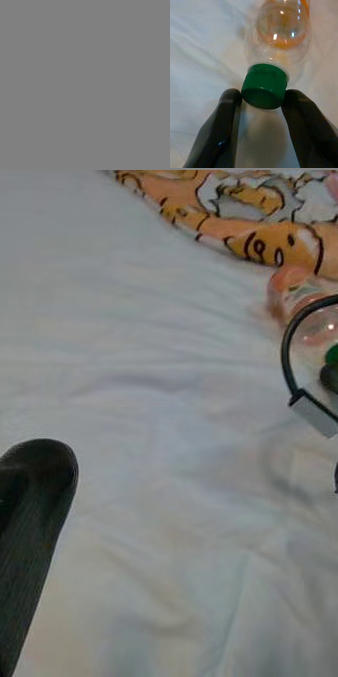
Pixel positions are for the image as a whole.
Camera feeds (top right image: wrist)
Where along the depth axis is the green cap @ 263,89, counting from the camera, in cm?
8.8 centimetres.

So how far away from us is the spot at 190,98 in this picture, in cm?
11.4 centimetres.

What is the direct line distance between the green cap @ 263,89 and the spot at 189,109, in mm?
62 millimetres.

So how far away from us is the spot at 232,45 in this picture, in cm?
14.9 centimetres.

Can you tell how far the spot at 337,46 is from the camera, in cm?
15.4 centimetres.

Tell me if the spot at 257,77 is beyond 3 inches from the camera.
Yes.

